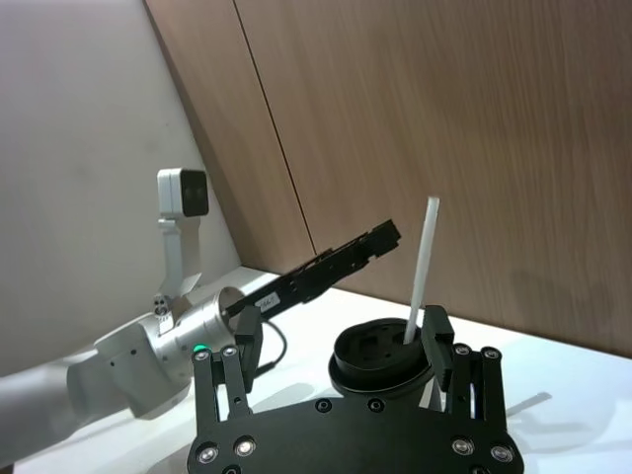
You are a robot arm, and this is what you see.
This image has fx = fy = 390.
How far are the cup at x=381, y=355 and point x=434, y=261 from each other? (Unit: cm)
22.5 centimeters
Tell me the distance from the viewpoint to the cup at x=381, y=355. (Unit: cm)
29.6 centimeters
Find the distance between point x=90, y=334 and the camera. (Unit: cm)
82.4 centimeters
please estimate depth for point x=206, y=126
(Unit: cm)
83.0 centimeters
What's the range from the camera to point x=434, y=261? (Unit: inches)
19.2 inches
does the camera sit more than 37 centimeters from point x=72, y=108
Yep
